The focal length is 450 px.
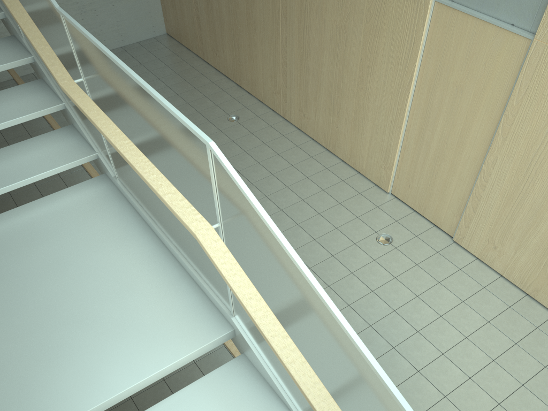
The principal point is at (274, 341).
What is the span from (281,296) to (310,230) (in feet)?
12.1

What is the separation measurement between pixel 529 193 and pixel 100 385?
398 centimetres

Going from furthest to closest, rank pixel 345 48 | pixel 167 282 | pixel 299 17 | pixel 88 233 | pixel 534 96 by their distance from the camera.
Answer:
1. pixel 299 17
2. pixel 345 48
3. pixel 534 96
4. pixel 88 233
5. pixel 167 282

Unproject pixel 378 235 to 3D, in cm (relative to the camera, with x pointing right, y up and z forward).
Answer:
(119, 121, 521)

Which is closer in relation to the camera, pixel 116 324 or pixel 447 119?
pixel 116 324

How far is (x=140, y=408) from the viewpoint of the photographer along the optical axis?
13.1 ft

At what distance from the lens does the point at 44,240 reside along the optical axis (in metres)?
2.94

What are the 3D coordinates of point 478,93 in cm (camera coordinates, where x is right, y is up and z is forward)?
(183, 222, 407)

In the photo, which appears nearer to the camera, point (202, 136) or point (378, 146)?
point (202, 136)

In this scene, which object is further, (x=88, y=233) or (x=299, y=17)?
(x=299, y=17)

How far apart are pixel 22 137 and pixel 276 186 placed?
12.6ft

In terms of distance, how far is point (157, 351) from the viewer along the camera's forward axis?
7.95 ft

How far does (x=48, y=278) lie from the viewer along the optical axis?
2745 millimetres

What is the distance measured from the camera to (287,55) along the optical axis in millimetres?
5932

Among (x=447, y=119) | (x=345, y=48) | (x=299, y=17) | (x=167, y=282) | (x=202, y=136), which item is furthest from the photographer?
(x=299, y=17)

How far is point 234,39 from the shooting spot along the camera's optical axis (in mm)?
6735

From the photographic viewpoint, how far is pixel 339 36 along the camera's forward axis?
5.05m

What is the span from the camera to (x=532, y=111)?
3740 mm

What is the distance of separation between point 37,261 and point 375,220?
3.79 metres

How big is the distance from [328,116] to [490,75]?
234cm

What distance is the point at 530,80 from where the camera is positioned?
3636 mm

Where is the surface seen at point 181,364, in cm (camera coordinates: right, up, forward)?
(-50, -12, 243)

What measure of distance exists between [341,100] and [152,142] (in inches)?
162
